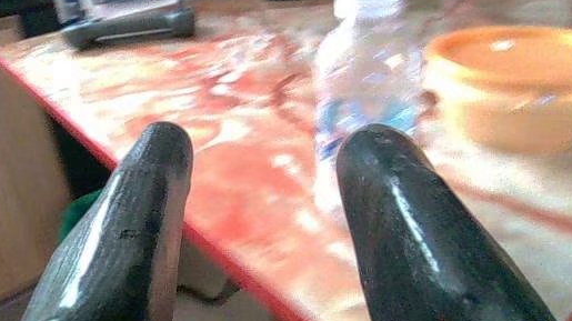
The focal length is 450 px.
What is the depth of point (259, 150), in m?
0.351
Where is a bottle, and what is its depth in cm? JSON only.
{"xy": [368, 60], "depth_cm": 21.3}
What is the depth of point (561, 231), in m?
0.232
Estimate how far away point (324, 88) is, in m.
0.232
